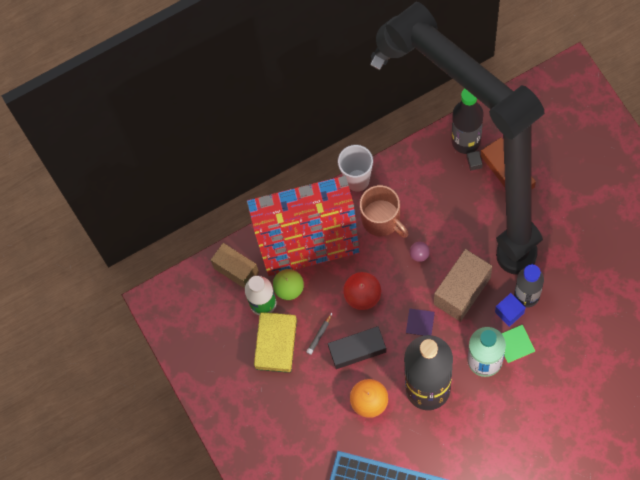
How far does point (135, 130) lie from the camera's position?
326.7 centimetres

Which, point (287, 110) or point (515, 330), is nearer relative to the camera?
point (515, 330)

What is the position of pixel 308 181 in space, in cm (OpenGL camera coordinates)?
(-2.8, 14.5, -388.2)

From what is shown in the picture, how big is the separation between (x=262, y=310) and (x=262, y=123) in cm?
63.8

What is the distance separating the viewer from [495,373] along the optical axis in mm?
3048

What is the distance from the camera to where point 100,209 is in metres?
3.519

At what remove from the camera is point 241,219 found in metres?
3.861

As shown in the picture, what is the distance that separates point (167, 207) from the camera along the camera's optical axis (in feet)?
12.167

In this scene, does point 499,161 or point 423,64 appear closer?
point 499,161

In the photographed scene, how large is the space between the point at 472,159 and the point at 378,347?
436 mm

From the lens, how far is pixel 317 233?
2.972 meters

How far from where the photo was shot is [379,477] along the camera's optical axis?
2.982m

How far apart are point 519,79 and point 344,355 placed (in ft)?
2.276

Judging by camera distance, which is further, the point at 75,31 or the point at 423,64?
the point at 75,31

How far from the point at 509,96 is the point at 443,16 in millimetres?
1086

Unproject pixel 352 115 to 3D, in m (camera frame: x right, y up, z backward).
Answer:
(0.079, 0.302, -3.811)

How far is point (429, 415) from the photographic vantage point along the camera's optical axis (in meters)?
3.031
